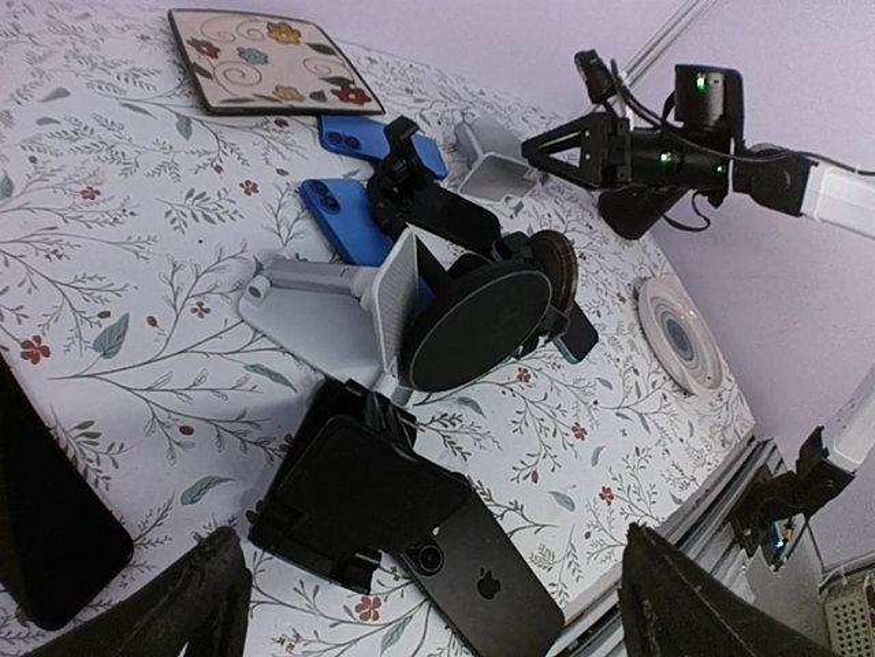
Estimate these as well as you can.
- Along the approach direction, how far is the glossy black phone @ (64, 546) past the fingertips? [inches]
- about 1.2 inches
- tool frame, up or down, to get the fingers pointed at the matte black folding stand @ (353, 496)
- down
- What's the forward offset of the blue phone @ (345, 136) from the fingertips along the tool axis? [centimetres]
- about 40.7 centimetres
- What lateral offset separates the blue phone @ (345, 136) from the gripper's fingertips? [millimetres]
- left: 89 millimetres
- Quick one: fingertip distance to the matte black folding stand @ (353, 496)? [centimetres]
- about 10.7 centimetres
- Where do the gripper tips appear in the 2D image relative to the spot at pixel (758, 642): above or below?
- above
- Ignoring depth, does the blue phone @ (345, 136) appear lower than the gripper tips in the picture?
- no
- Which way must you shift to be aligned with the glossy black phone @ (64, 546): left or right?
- left
